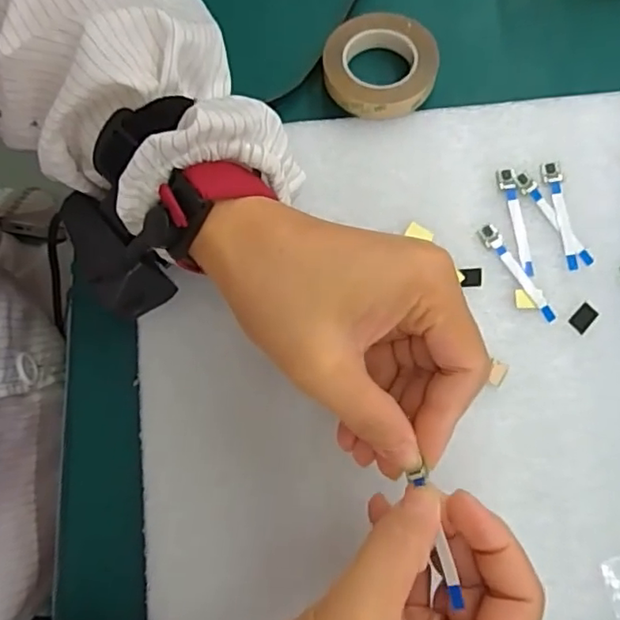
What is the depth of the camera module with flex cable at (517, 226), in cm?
31.2
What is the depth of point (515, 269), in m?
0.304
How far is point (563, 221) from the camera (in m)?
0.308
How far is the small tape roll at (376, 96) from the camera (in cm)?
32.5
